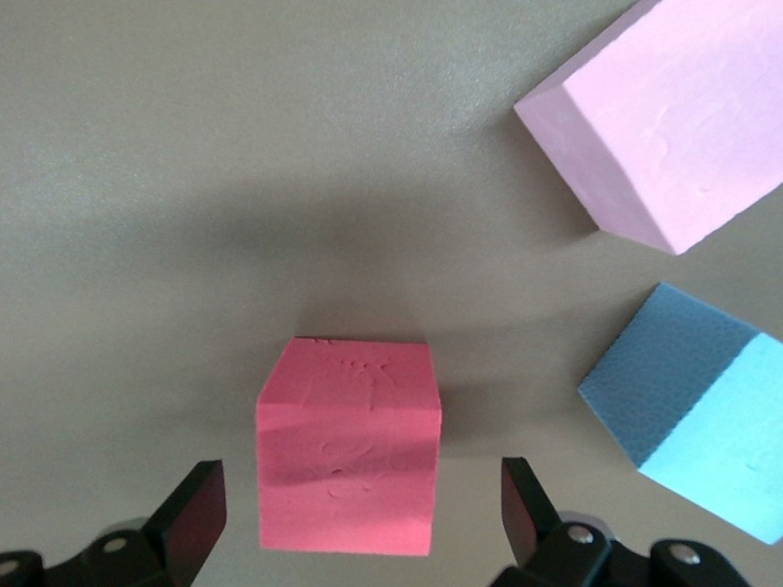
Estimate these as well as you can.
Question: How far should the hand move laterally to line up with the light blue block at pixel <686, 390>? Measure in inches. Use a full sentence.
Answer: To line the gripper up with the light blue block at pixel <686, 390>, it needs to move 4in to the right.

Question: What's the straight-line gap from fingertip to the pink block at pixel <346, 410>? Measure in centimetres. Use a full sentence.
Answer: The separation between the fingertips and the pink block at pixel <346, 410> measures 2cm.

